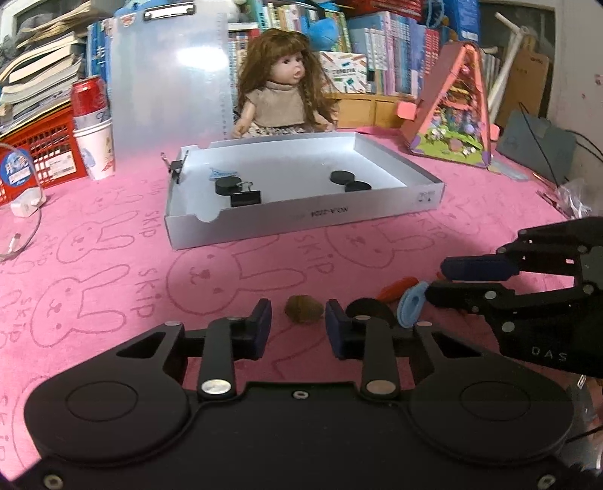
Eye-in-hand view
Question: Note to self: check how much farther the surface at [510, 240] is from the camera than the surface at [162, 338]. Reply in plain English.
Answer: By about 18.5 cm.

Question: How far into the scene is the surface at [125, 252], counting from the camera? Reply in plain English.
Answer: 23.3 cm, roughly.

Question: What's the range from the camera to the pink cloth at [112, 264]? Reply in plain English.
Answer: 21.8 cm or so.

